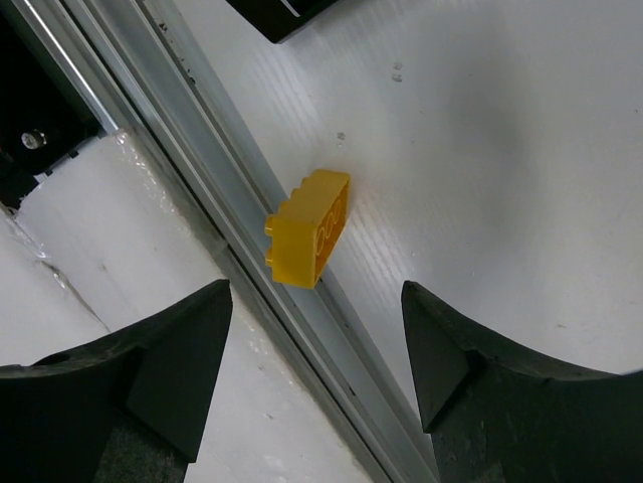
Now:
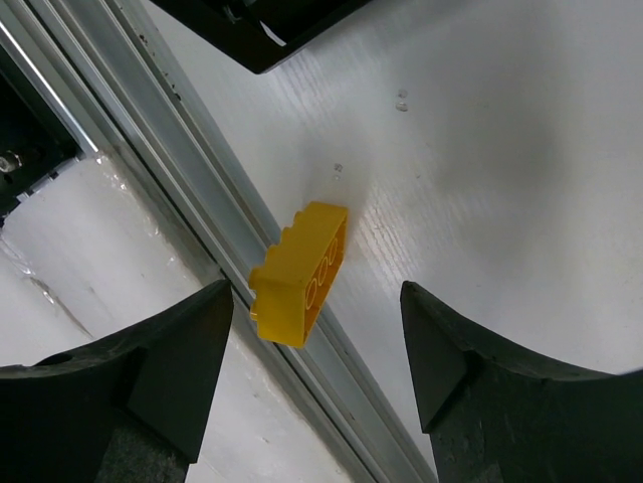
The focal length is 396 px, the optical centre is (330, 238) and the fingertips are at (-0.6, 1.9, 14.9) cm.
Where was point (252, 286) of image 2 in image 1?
[269, 230]
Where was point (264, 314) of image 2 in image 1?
[279, 258]
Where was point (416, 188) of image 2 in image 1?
[411, 154]
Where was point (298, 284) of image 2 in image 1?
[310, 224]
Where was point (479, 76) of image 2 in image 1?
[464, 49]
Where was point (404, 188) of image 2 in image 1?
[400, 155]
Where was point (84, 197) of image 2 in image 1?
[103, 174]
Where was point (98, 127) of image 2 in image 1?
[119, 108]
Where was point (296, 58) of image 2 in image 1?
[305, 34]
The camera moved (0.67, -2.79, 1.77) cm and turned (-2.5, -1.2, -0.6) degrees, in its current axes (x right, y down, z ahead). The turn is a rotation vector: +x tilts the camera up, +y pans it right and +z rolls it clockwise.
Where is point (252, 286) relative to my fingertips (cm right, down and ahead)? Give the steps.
Match in image 1: (269, 230)
Lens distortion: small
With the camera's turn undone = (269, 230) rotated by (2.5, 1.2, 0.6) degrees = (278, 212)
Disparity in y = 212 - 286 = -74 px
Pixels from centre = 212 - 238 = -26 px
Depth = (focal length * move down - pixels from centre * move ahead) / disparity = (396 * (-2.79) - (-26) * 1.77) / (-74) = (-1104.84 - (-46.02)) / (-74) = -1058.82 / (-74) = 14.3 cm
Right of the camera = (x - centre x) * depth / focal length = (252 - 330) * 14.3 / 396 = -2.8 cm
Down from the camera = (y - centre y) * depth / focal length = (286 - 238) * 14.3 / 396 = 1.7 cm
From the fingertips = (right, down, depth) - fingertips = (-2.8, 1.7, 14.3) - (-0.6, 1.9, 14.9) = (-2.2, -0.2, -0.6) cm
Is that point where the fingertips would close? maybe
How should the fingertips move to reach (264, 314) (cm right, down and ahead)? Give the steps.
Match in image 1: (279, 258)
Lens distortion: small
With the camera's turn undone = (279, 258) rotated by (2.5, 1.2, 0.6) degrees = (287, 240)
Disparity in y = 240 - 314 = -74 px
Pixels from centre = 240 - 238 = 2 px
Depth = (focal length * move down - pixels from centre * move ahead) / disparity = (396 * (-2.79) - 2 * 1.77) / (-74) = (-1104.84 - 3.54) / (-74) = -1108.38 / (-74) = 15.0 cm
Right of the camera = (x - centre x) * depth / focal length = (264 - 330) * 15.0 / 396 = -2.5 cm
Down from the camera = (y - centre y) * depth / focal length = (314 - 238) * 15.0 / 396 = 2.9 cm
From the fingertips = (right, down, depth) - fingertips = (-2.5, 2.9, 15.0) - (-0.6, 1.9, 14.9) = (-1.9, 1.0, 0.1) cm
Is that point where the fingertips would close? yes
